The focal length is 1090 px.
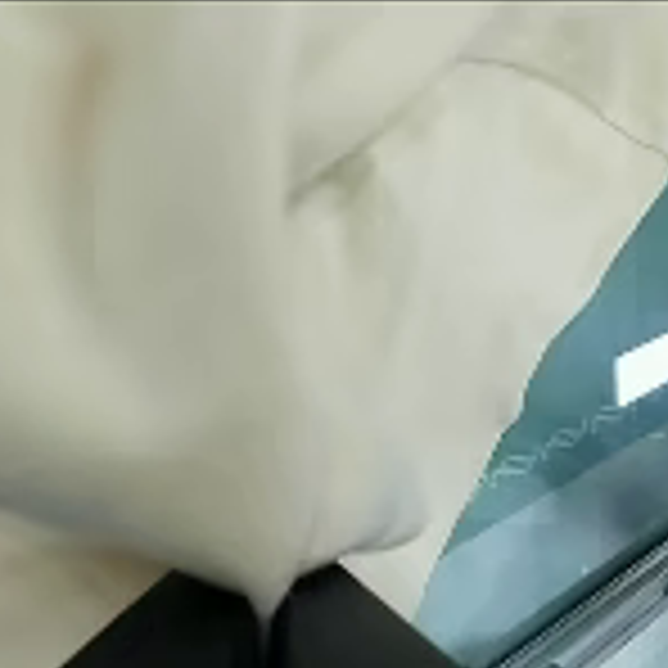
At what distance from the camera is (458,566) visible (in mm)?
407

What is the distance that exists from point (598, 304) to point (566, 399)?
0.141 feet

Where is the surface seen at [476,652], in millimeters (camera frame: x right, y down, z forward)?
(56, 125, 421)

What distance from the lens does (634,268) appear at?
481 millimetres

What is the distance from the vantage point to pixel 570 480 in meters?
0.465

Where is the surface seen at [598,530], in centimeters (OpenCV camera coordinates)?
(11.8, 8.8, 48.7)

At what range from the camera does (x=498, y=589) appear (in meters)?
0.431

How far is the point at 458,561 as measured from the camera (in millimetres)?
407

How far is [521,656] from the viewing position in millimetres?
440

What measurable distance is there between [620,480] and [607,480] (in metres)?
0.013

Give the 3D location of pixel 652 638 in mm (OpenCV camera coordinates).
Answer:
(154, 148, 525)

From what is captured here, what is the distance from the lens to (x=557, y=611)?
18.39 inches

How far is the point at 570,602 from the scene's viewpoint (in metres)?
0.475

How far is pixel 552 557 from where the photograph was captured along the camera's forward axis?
46.0 centimetres
